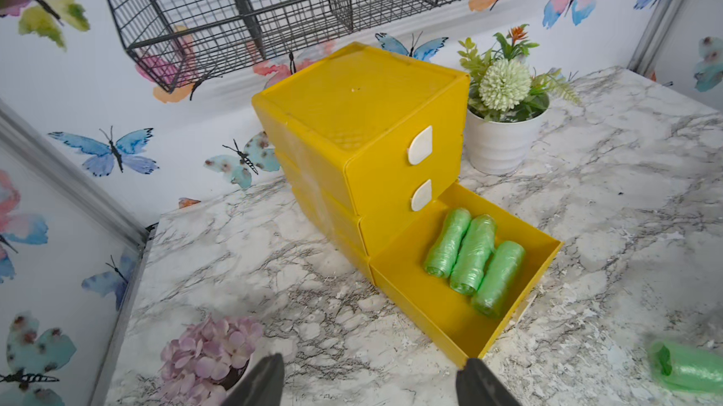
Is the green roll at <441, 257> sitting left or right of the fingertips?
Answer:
From what I can see, right.
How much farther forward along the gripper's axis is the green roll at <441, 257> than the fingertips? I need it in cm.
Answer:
25.2 centimeters.
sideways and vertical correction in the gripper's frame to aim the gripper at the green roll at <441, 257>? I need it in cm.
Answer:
It's 10.3 centimeters right and 14.1 centimeters down in the gripper's frame.
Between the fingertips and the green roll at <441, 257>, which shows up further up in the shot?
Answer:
In the shot, the green roll at <441, 257> appears further up.
